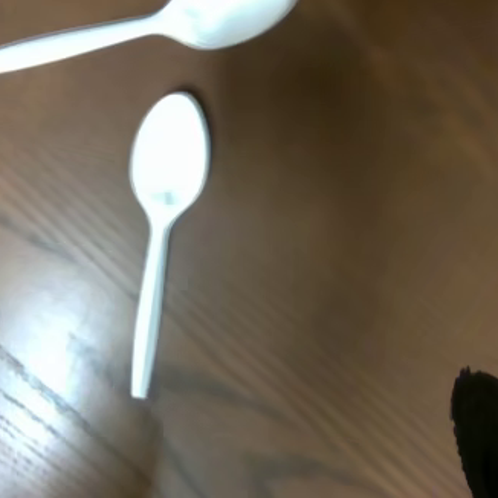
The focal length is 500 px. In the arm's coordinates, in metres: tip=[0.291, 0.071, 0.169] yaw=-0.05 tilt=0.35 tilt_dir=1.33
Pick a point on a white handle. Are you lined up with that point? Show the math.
White handle: pixel (48, 48)
Going straight down, the gripper lands at: (191, 249)
Gap right in the picture ≈ -0.074 m
Gap up in the picture ≈ 0.105 m
Picture right, in the arm's axes = (cos(yaw), sin(yaw)) = (cos(-0.05), sin(-0.05)) = (0.999, -0.050)
Picture up, in the arm's axes = (-sin(yaw), cos(yaw)) = (0.050, 0.999)
Move = gap right × picture right + gap up × picture up = -0.074 × (0.999, -0.050) + 0.105 × (0.050, 0.999) = (-0.069, 0.109) m
Goal = tip + move = (0.291, 0.071) + (-0.069, 0.109) = (0.222, 0.180) m
Distance to move = √((-0.069)² + 0.109²) = 0.129 m
Lined up (within 0.02 m)? 0.129 ≥ 0.02, so no
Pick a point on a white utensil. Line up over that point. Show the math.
White utensil: pixel (234, 0)
Going straight down, the gripper lands at: (191, 249)
Gap right in the picture ≈ 0.021 m
Gap up in the picture ≈ 0.128 m
Picture right, in the arm's axes = (cos(yaw), sin(yaw)) = (cos(-0.05), sin(-0.05)) = (0.999, -0.050)
Picture up, in the arm's axes = (-sin(yaw), cos(yaw)) = (0.050, 0.999)
Move = gap right × picture right + gap up × picture up = 0.021 × (0.999, -0.050) + 0.128 × (0.050, 0.999) = (0.027, 0.127) m
Goal = tip + move = (0.291, 0.071) + (0.027, 0.127) = (0.318, 0.198) m
Distance to move = √(0.027² + 0.127²) = 0.130 m
Lined up already (within 0.02 m)? 0.130 ≥ 0.02, so no
